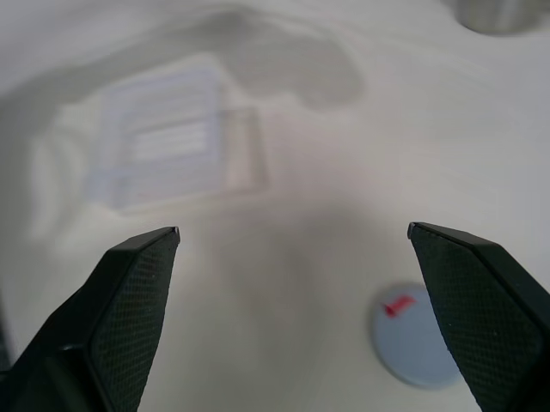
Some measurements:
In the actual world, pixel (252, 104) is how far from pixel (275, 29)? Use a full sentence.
Between pixel (252, 104) and pixel (275, 29), the distance is 0.134 m.
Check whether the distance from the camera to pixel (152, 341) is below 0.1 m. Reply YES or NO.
YES.
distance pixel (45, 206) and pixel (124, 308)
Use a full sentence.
The 3D distance between pixel (45, 206) and pixel (124, 308) comes to 0.289 m.
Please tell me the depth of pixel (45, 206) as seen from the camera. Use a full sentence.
From where the picture was taken, pixel (45, 206) is about 0.299 m away.
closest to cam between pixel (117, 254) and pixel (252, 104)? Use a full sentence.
When pixel (117, 254) and pixel (252, 104) are compared by distance to the camera, the closer is pixel (117, 254).
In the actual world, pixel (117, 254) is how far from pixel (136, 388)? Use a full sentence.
Going straight from pixel (117, 254) to pixel (136, 388) covers 0.028 m.
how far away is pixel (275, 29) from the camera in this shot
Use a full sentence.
Relative to the camera, pixel (275, 29) sits at a depth of 0.408 m.
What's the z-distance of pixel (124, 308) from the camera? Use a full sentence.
Measured from the camera, pixel (124, 308) is 0.066 m away.
